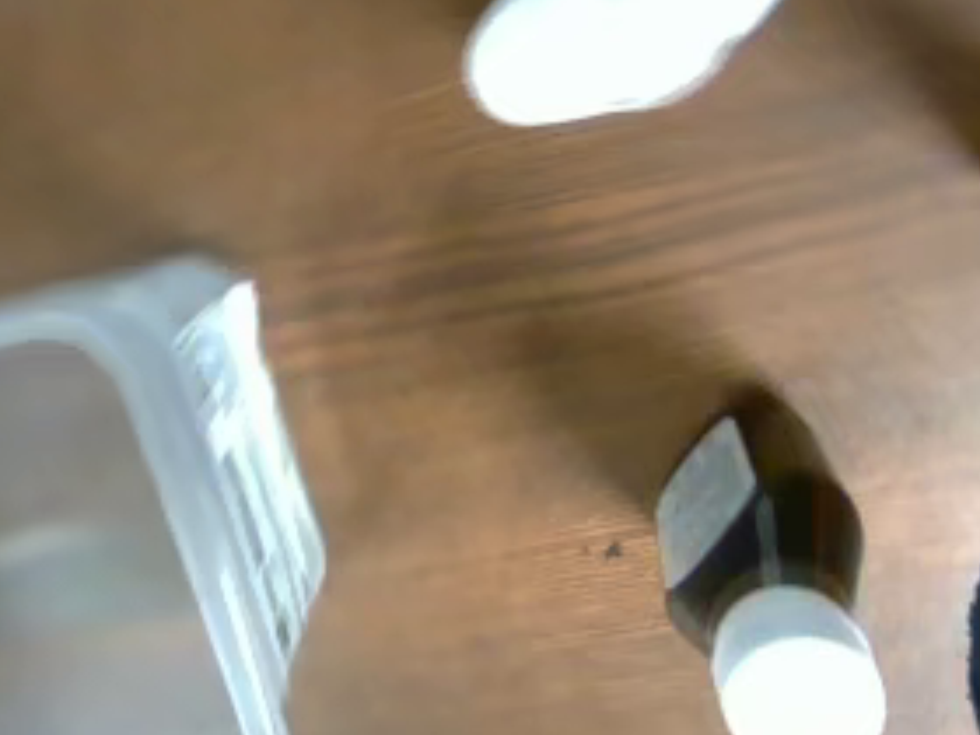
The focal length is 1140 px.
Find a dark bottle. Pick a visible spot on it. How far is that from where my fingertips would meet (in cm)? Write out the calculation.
Where the fingertips would meet: at (351, 637), depth ≈ 9.5 cm
Dark bottle: at (757, 509), depth ≈ 25.7 cm
Ahead = object depth − fingertip depth = 25.7 − 9.5 = 16.2 cm
Right of the fingertips ≈ 9.2 cm
Down from the fingertips ≈ 3.1 cm
Straight-line distance = √(ahead² + right² + down²) = √(16.2² + 9.2² + 3.1²) = 18.9 cm
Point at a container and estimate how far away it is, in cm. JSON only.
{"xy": [8, 467], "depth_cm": 37.1}
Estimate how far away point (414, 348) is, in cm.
33.5
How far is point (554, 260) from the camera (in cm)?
32.1
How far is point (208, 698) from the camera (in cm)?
37.1
